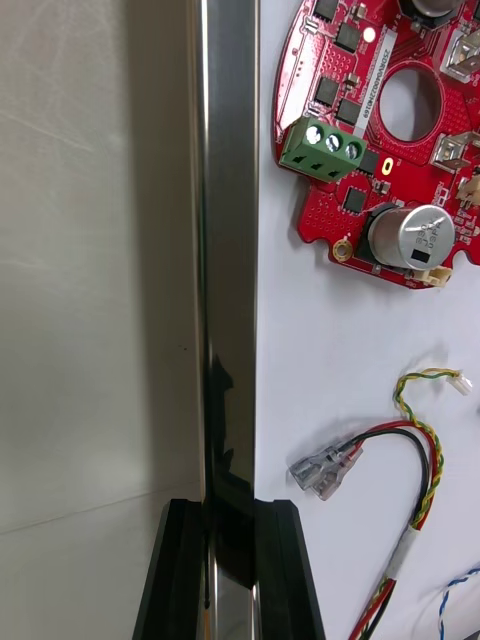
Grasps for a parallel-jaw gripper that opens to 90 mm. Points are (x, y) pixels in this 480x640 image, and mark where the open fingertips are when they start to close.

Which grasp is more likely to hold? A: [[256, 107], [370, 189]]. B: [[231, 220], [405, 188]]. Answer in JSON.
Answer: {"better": "A", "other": "slips"}

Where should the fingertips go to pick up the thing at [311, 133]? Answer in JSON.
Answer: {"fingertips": [[263, 116], [367, 175]]}

